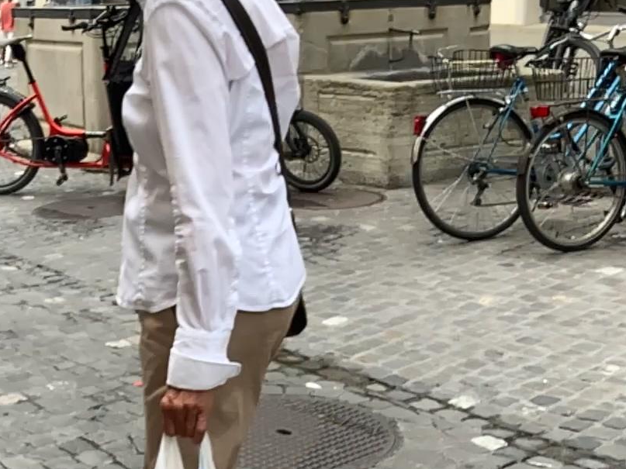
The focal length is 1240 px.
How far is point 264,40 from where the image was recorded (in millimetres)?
1842

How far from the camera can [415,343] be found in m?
4.70

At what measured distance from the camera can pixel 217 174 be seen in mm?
1767

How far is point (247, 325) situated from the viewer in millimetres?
1873

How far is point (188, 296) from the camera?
1783 mm

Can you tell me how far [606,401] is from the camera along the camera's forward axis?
4111 mm

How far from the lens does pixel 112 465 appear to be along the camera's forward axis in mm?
3535
